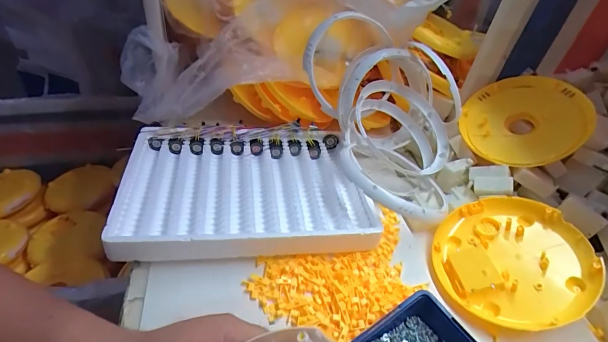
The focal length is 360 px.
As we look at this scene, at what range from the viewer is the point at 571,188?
22.37 inches

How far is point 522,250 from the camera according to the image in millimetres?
486

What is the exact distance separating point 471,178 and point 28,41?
1.14 metres

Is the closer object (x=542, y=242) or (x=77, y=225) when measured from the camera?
(x=542, y=242)

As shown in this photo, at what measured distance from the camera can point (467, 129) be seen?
63.6cm

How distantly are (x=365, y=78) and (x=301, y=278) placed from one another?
410 mm

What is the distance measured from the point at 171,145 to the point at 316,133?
0.25m

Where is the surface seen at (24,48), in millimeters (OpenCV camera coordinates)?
(-747, -327, 965)

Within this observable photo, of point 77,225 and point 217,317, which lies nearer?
point 217,317

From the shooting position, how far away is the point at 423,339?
37.8 cm

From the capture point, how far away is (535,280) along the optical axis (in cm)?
44.8

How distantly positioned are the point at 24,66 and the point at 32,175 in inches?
12.37

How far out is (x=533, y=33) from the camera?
2.038ft

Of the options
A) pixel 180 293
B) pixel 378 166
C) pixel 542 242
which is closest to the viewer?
pixel 180 293

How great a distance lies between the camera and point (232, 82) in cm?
61.5

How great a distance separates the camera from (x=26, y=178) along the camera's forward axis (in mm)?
987

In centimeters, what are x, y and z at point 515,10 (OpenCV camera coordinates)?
(34.1, -25.9, 58.2)

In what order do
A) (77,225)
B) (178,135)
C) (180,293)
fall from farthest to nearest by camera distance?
1. (77,225)
2. (178,135)
3. (180,293)

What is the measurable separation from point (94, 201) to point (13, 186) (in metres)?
0.21

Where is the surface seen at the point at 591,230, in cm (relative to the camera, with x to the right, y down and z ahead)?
(39.6, 8.3, 49.7)

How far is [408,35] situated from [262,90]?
0.27 meters

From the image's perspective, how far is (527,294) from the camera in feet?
1.45

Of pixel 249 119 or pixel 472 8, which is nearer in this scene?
pixel 249 119
